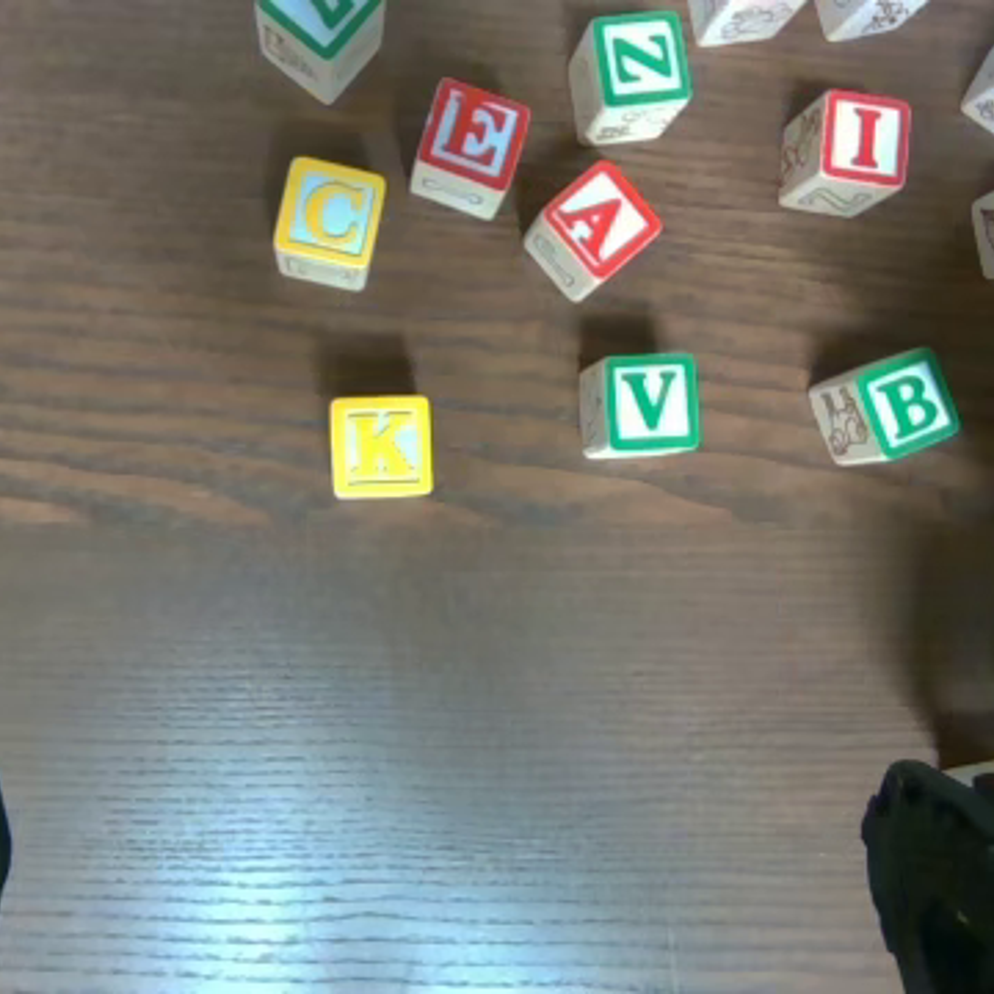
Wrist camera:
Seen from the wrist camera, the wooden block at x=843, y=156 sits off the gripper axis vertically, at 0.044m up.
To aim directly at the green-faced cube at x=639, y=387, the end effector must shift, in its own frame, down.
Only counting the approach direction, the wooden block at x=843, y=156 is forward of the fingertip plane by 0.242m.
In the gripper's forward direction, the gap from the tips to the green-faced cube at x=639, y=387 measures 0.199m.
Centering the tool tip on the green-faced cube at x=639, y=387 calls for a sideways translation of 0.066m to the right.
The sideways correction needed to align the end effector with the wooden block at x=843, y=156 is 0.136m to the right.
